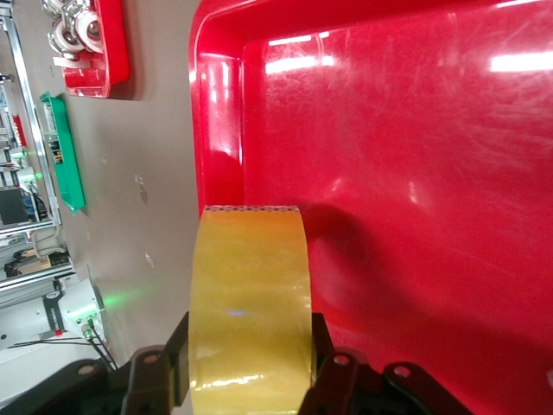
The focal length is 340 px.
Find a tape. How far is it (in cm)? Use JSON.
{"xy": [251, 304], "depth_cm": 13.3}
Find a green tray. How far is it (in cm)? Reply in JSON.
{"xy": [70, 181], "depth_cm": 90.3}
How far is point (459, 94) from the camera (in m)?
0.127
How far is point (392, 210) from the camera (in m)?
0.161
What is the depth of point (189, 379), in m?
0.128
